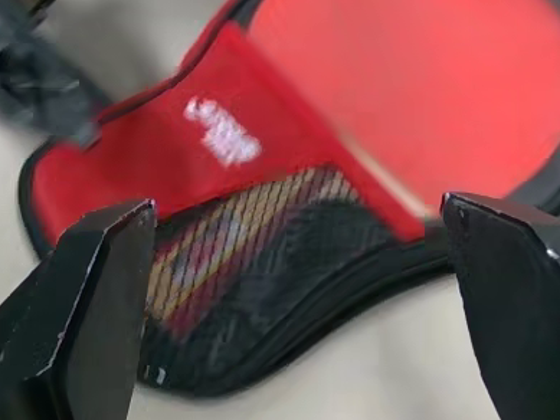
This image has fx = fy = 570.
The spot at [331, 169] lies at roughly 0.227 m from the camera.
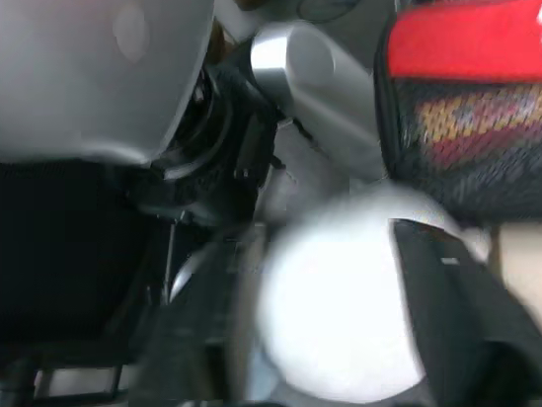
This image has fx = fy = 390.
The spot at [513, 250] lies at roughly 0.183 m from the camera.
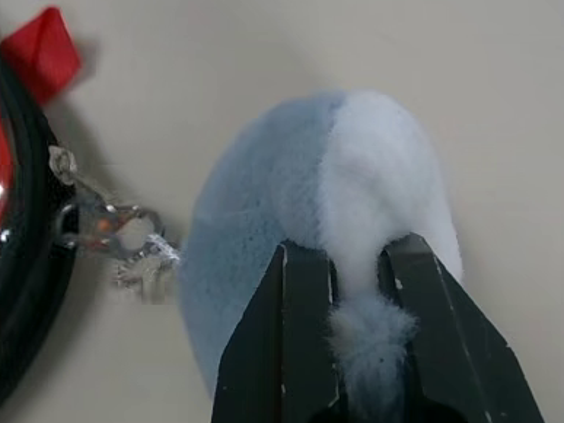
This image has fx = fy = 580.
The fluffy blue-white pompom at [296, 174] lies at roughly 0.094 m from the camera.
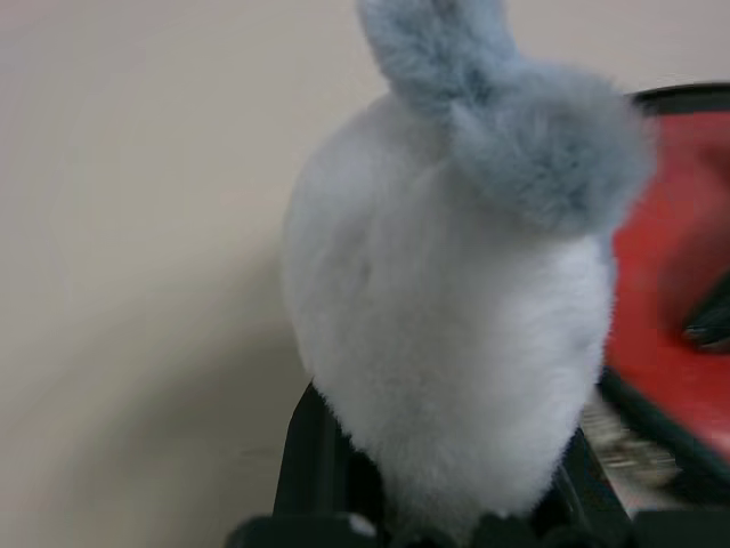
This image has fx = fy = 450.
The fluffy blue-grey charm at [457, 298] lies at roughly 0.055 m from the camera.
